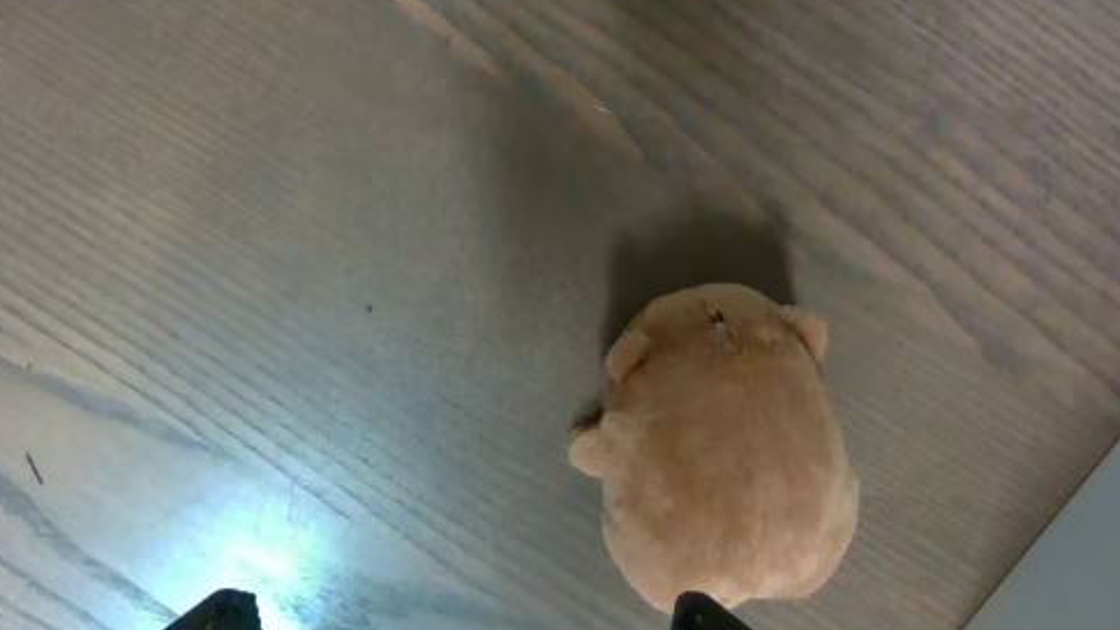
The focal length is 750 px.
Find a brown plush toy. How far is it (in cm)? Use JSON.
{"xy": [710, 448], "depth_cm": 22.0}
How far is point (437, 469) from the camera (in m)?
0.299
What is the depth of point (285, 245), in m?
0.293
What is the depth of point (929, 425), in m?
0.305
